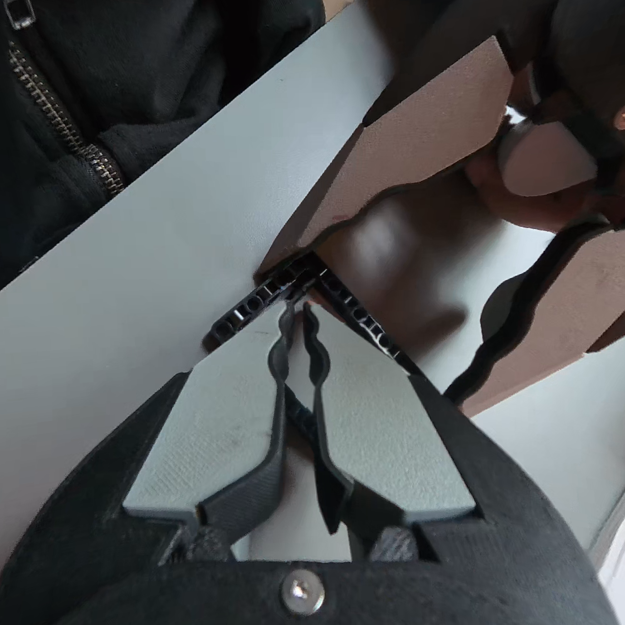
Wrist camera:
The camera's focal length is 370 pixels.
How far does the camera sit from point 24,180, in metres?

about 0.124 metres

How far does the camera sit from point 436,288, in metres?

about 0.183 metres

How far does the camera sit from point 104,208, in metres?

about 0.141 metres

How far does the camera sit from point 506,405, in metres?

about 0.177 metres

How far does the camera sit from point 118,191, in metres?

about 0.149 metres

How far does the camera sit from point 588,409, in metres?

about 0.193 metres

